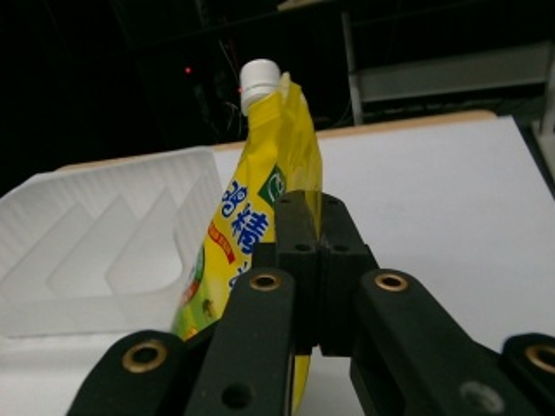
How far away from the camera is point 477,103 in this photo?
189.9cm

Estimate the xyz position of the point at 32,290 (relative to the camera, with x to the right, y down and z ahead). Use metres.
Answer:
(-0.215, 0.072, 0.325)

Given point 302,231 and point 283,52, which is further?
point 283,52

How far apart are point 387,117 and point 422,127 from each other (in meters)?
1.610

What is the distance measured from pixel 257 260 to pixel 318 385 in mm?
171

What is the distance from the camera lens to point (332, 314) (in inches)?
3.17

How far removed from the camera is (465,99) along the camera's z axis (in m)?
1.890

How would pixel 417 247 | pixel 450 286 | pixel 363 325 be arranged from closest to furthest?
1. pixel 363 325
2. pixel 450 286
3. pixel 417 247

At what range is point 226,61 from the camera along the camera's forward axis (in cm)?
201.5

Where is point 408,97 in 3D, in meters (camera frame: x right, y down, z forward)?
(0.609, -0.513, 1.758)

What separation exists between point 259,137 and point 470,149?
32.9cm

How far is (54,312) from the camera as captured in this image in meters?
0.293

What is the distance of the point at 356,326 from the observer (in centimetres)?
7.7

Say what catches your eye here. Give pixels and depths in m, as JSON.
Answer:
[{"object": "yellow pouch", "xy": [274, 148], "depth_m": 0.141}]

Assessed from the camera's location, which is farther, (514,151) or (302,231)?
(514,151)

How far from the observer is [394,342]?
5.7 centimetres

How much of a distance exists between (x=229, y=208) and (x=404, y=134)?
0.370 m

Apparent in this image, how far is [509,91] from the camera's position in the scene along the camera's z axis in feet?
5.501
